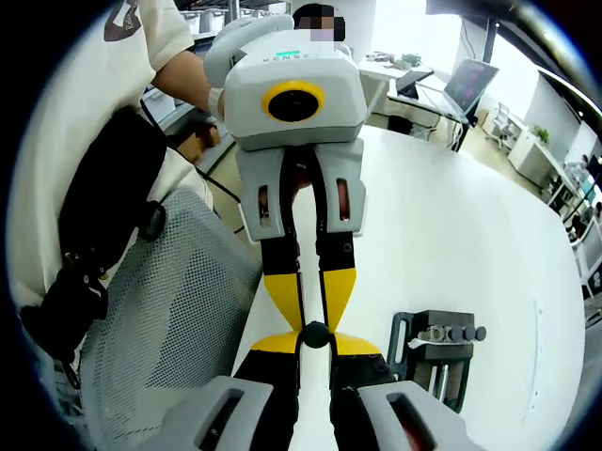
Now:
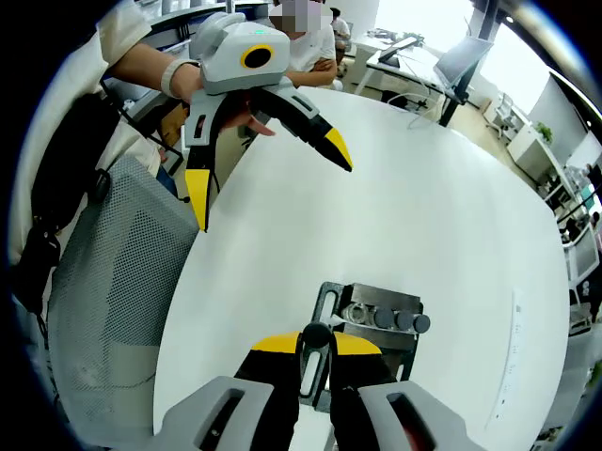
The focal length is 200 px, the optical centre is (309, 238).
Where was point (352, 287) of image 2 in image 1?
[425, 313]
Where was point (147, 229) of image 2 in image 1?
[206, 270]
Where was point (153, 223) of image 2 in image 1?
[213, 263]
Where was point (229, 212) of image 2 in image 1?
hidden
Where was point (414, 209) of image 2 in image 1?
[454, 237]
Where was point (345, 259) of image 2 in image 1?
[410, 290]
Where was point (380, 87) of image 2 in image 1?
[385, 112]
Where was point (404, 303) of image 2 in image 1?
[465, 319]
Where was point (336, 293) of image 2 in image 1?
[406, 321]
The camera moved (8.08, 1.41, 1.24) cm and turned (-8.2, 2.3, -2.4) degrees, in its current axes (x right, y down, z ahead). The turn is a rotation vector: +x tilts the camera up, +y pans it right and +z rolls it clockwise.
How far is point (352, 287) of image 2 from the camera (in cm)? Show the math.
In image 1: (425, 313)
Lens distortion: too large to triangulate
Depth by eye ≈ 19.4 cm
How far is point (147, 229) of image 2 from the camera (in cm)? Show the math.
In image 1: (206, 270)
Lens distortion: too large to triangulate
Depth by eye ≈ 19.7 cm
